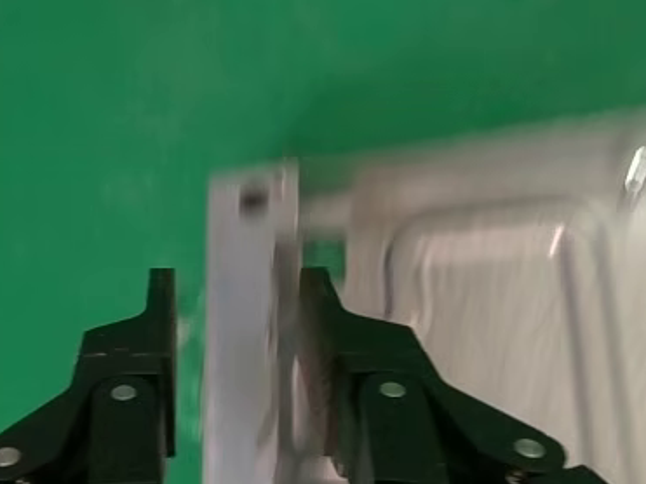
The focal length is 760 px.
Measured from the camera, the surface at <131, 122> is 23.6 cm away.
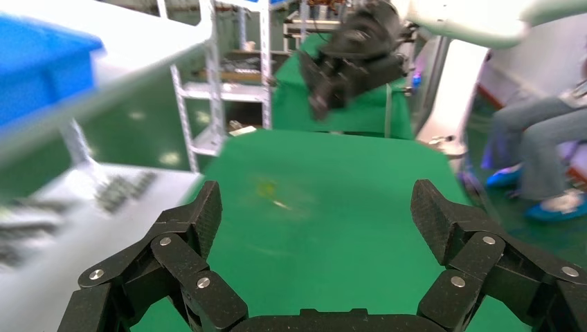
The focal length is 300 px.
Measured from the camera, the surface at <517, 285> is 9.6 cm away.
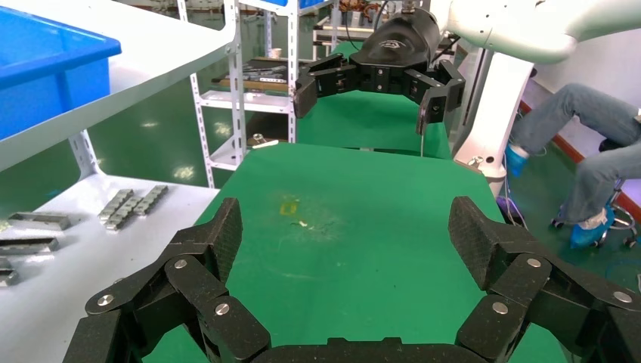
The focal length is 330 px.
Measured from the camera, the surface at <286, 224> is 58.9 cm away.
